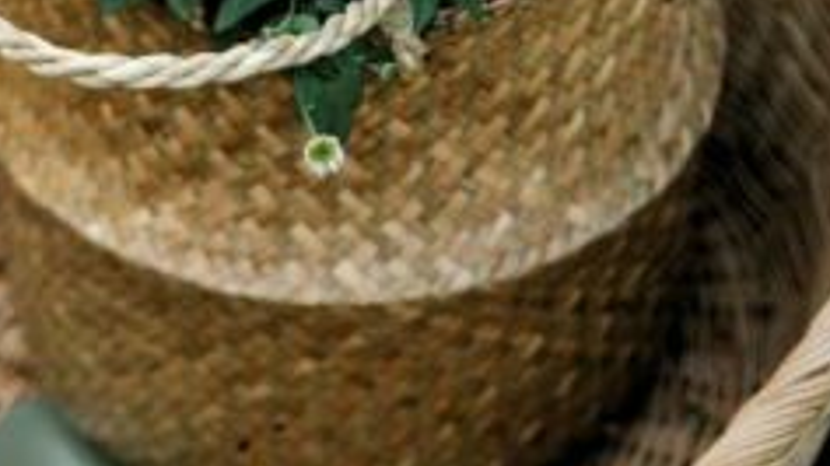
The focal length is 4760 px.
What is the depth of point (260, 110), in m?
1.408
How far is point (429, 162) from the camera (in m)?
1.427
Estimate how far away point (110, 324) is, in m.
1.498
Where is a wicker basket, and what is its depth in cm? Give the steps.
Position in the image: (358, 264)
Endpoints: (8, 208), (681, 236)
Size in the image = √((681 - 8)² + (236 - 208)²) = 674 px
True size ≈ 20.6 cm
Depth = focal length · true size / size in the image = 4760 · 20.6 / 674 = 145.5 cm
